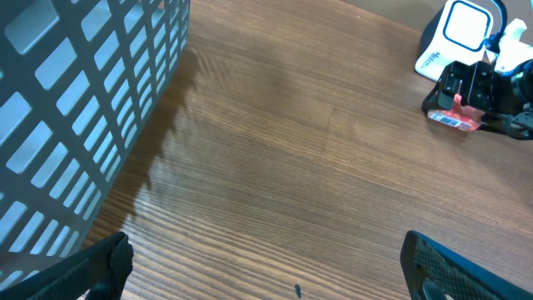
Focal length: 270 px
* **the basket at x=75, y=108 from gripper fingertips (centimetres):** 14
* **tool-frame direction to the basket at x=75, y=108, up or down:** up
